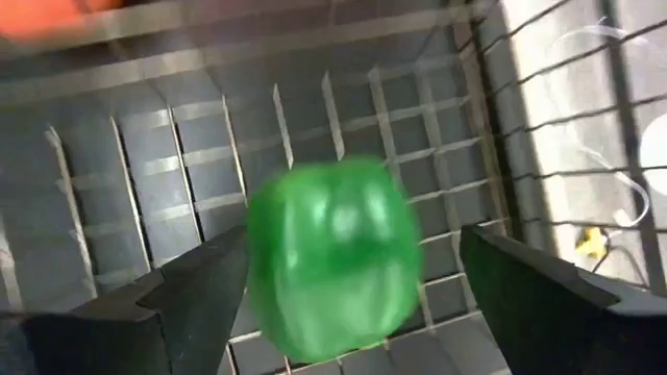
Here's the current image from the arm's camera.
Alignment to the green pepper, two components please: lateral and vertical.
Left by 0.9 centimetres; down by 1.2 centimetres
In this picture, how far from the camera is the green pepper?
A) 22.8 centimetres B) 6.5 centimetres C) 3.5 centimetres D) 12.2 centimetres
D
